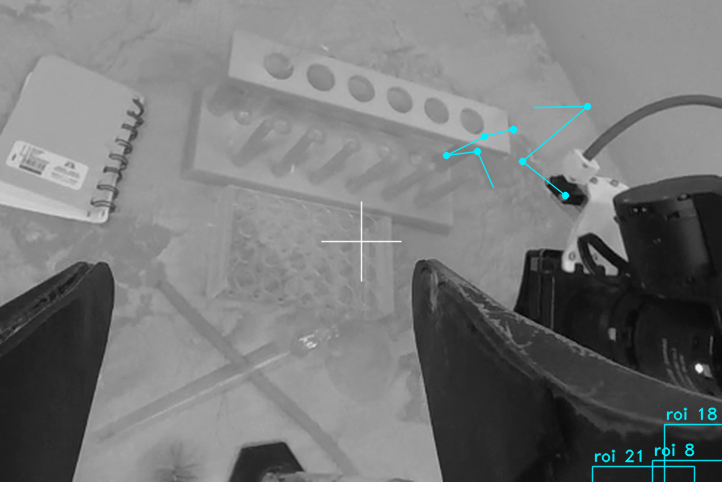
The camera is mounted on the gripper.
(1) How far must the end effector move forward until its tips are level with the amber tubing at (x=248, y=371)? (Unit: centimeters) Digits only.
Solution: 11.2
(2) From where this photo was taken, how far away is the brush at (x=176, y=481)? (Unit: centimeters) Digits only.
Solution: 39.7
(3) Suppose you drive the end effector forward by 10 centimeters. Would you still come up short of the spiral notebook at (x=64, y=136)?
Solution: yes
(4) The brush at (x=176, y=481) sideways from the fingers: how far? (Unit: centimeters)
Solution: 6.5 left
